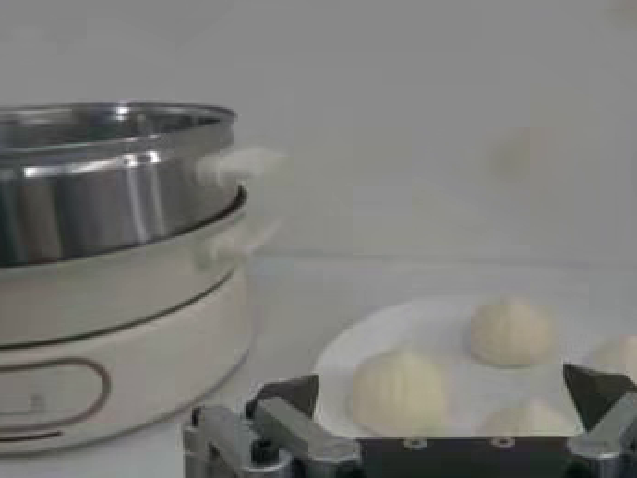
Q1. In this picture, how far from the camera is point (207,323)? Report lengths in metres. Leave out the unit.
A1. 0.506

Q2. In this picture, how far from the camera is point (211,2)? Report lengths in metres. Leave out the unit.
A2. 0.780

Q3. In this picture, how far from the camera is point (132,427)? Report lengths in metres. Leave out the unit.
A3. 0.484

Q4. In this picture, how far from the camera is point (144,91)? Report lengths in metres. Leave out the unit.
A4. 0.836

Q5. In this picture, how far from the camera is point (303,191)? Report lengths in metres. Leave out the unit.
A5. 0.811

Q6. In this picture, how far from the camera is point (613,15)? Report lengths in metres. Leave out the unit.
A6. 0.643

